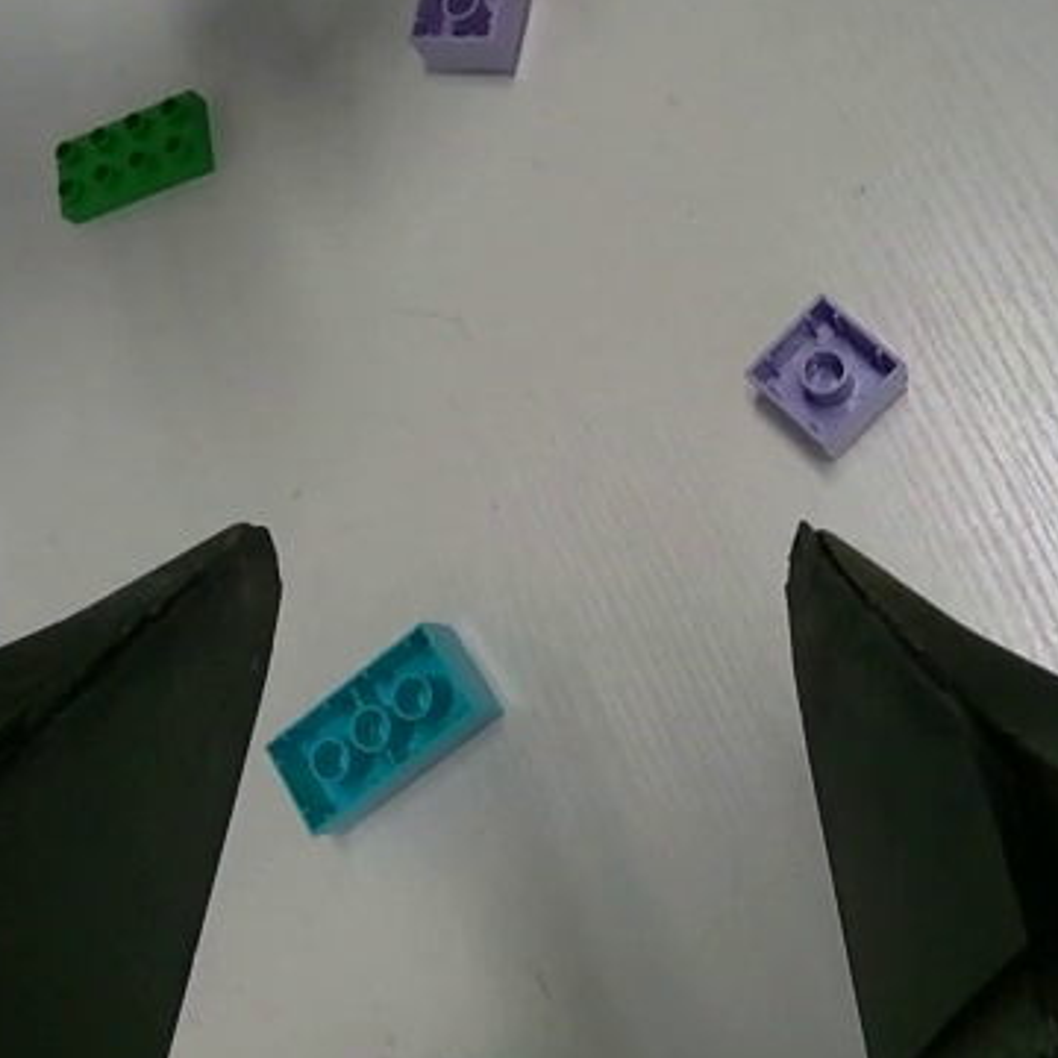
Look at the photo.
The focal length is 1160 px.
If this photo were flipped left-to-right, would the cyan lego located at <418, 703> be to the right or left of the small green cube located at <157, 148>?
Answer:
left
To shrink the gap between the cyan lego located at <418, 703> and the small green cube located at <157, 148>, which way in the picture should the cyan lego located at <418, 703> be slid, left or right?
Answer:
left
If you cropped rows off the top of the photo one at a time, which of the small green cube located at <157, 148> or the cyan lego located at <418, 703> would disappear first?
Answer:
the small green cube
